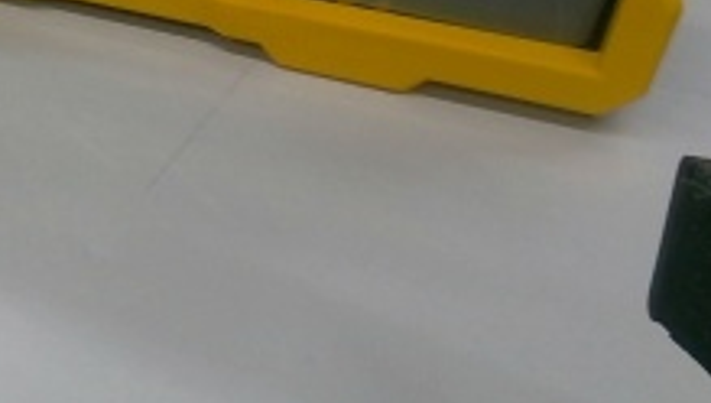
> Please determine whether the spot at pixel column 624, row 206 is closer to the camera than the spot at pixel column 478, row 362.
nope
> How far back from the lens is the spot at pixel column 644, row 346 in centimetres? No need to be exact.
19 cm
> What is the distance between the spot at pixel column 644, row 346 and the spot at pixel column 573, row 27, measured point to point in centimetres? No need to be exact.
11 cm
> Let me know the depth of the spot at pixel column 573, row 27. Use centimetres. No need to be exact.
24 cm
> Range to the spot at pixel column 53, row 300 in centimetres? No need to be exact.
18 cm
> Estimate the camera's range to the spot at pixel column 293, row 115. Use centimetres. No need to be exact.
25 cm
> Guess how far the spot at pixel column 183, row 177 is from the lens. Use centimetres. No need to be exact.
22 cm
